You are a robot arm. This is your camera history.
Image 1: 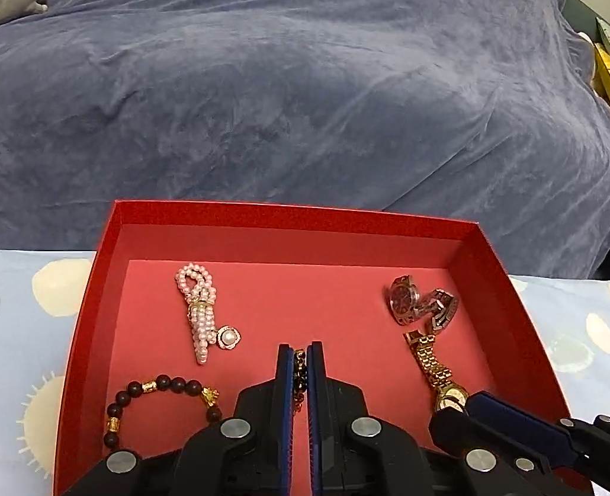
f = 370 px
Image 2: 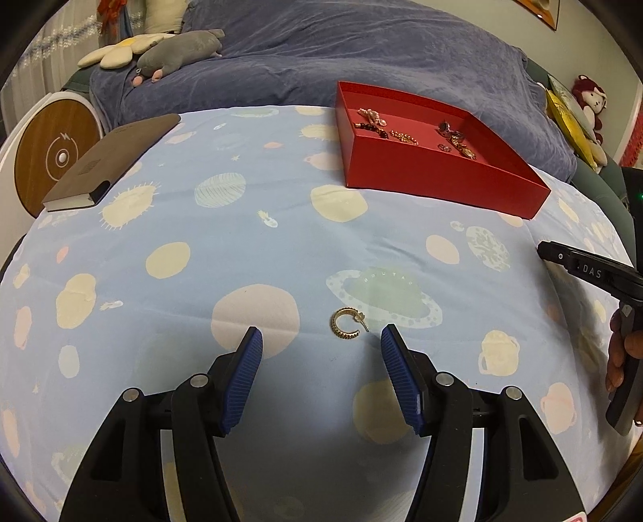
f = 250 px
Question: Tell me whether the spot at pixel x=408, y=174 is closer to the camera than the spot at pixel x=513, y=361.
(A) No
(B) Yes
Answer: A

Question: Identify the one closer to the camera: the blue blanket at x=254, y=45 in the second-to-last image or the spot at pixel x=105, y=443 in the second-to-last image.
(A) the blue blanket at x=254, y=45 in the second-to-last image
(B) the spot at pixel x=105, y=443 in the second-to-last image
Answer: B

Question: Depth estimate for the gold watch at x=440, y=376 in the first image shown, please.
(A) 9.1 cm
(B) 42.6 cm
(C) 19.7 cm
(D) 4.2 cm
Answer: C

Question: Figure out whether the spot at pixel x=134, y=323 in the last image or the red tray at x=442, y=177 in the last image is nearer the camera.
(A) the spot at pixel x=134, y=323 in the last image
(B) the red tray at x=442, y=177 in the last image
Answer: A

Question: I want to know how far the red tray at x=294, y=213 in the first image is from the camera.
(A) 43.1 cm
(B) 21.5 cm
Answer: B

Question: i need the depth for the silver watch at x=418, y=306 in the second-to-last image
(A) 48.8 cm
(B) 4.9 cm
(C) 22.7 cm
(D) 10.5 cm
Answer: C

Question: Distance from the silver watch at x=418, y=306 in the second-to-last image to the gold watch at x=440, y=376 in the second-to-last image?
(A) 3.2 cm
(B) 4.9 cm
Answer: B

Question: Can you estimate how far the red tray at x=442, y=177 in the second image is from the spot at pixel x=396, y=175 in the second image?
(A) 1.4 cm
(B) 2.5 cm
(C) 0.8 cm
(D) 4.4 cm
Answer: D

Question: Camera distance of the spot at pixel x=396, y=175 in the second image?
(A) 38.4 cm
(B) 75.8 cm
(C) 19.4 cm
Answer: C

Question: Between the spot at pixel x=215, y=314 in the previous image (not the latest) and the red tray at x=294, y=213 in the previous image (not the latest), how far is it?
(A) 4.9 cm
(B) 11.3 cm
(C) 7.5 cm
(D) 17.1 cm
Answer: C

